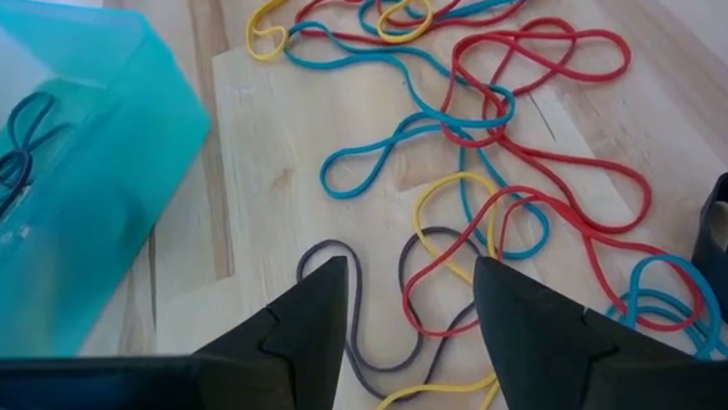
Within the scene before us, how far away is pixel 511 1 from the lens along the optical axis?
8.83 inches

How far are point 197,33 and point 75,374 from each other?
297mm

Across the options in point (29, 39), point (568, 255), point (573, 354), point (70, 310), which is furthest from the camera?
point (29, 39)

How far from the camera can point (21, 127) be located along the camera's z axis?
0.920ft

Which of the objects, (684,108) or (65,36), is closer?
(684,108)

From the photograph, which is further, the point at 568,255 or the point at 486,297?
the point at 568,255

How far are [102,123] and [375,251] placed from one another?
0.131 m

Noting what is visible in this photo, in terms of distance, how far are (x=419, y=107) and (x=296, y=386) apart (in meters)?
0.176

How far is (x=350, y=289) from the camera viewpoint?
0.593 feet

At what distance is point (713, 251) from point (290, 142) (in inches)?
7.52

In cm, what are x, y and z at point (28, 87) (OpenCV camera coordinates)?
(-24.3, -8.5, 29.7)

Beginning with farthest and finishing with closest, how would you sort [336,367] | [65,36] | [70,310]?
[65,36] → [70,310] → [336,367]

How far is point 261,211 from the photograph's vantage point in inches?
8.23

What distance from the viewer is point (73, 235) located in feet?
0.586

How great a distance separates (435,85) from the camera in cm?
21.6

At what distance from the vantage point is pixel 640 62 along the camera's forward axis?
193 millimetres

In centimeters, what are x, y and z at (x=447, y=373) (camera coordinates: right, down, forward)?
(3.3, 6.5, 15.7)

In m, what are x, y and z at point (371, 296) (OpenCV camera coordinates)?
(0.003, 0.040, 0.177)

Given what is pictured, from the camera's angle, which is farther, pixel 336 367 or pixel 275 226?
pixel 275 226

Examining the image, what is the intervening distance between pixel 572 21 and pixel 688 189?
10.7 cm

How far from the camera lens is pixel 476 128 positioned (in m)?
0.198

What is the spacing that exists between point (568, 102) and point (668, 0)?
0.082 m

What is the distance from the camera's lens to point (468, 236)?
0.177 metres
